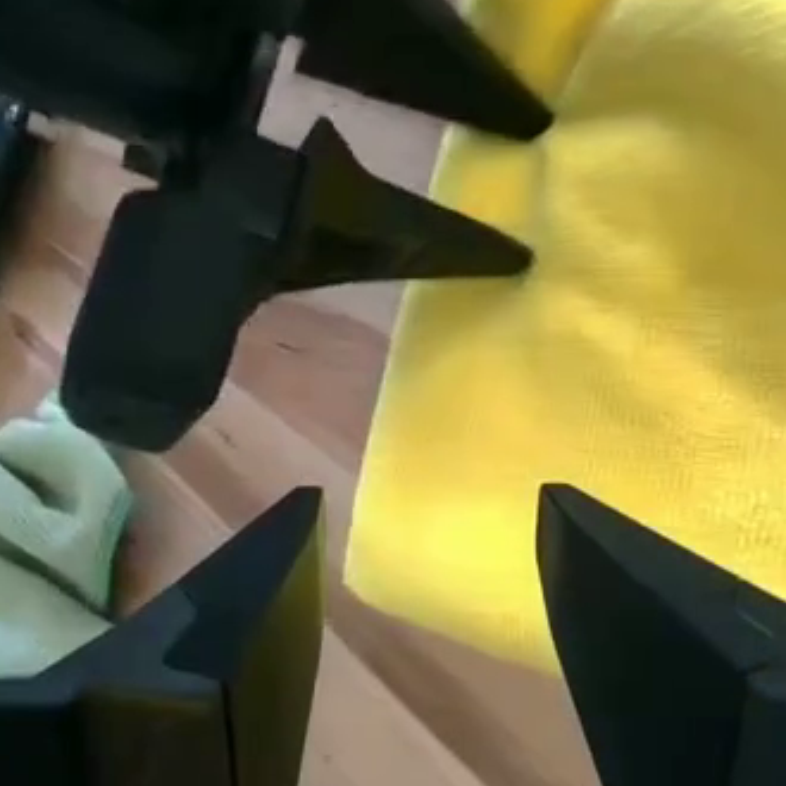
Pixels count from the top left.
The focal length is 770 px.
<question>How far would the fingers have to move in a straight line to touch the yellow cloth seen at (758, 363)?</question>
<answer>10.8 centimetres</answer>
